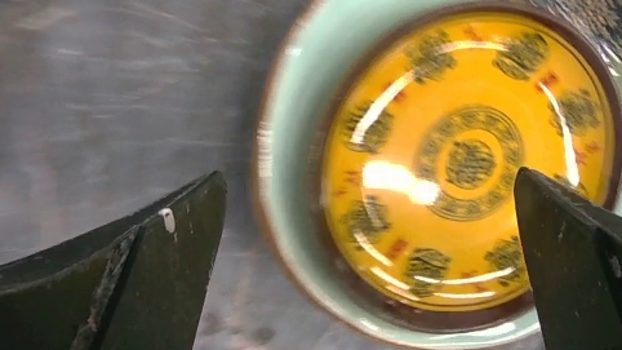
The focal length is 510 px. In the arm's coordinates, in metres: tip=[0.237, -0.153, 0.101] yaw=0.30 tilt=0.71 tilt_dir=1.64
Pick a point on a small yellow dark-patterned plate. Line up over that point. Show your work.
Small yellow dark-patterned plate: at (480, 91)
Going straight down, the gripper lands at: (342, 135)
Error right in the picture ≈ 0.064 m
Error up in the picture ≈ 0.016 m
Picture right, in the arm's axes = (cos(yaw), sin(yaw)) = (cos(0.30), sin(0.30)) = (0.955, 0.296)
Picture up, in the arm's axes = (-sin(yaw), cos(yaw)) = (-0.296, 0.955)
Move = error right * picture right + error up * picture up = 0.064 * (0.955, 0.296) + 0.016 * (-0.296, 0.955) = (0.056, 0.034) m
Target = tip + move = (0.237, -0.153) + (0.056, 0.034) = (0.293, -0.119) m
Length of the move = sqrt(0.056^2 + 0.034^2) = 0.066 m
Lined up before the move (within 0.02 m)? 0.066 >= 0.02, so no
